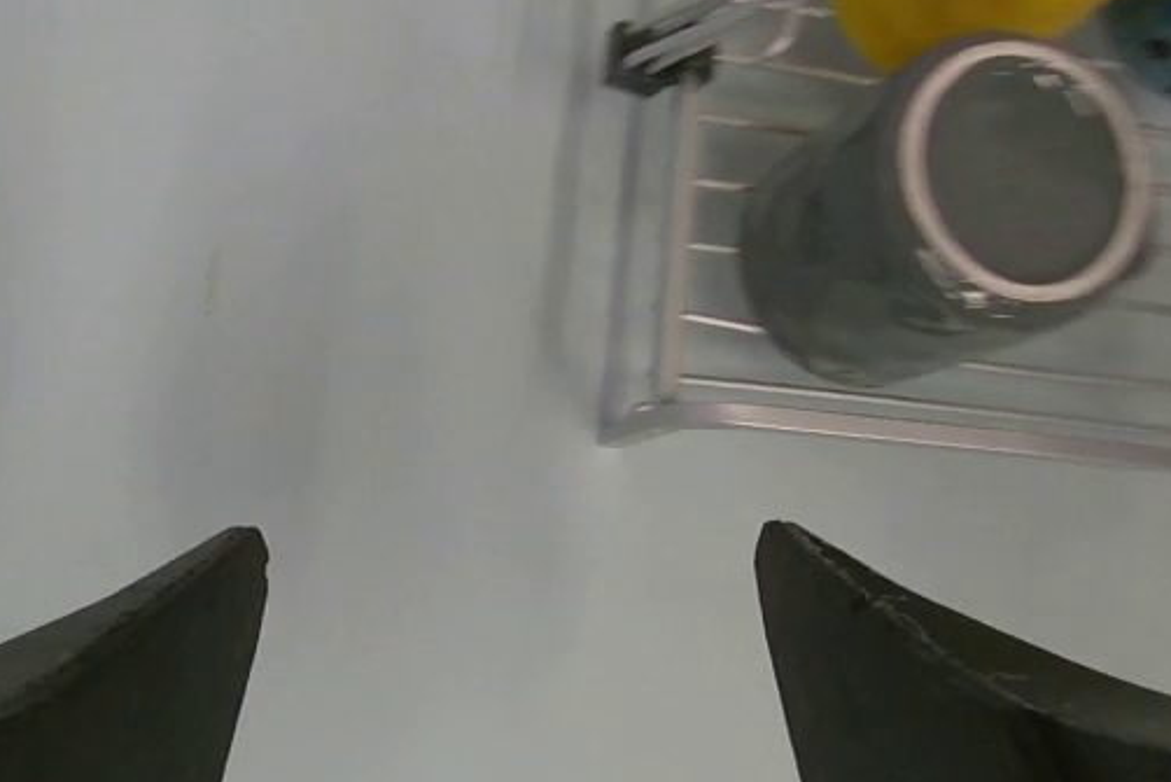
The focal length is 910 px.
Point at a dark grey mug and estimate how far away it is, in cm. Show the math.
Location: (969, 208)
Edges: (881, 87), (1009, 343)
Size in pixels = √((1009 - 881)² + (343 - 87)²) = 286 px
Physical size ≈ 7.7 cm
Depth = focal length · physical size / size in pixels = 910 · 7.7 / 286 = 24.5 cm
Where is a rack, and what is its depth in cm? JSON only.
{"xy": [1146, 383], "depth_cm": 38.6}
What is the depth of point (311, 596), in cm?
33.2
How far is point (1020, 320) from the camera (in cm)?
23.9
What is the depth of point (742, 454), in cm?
36.0
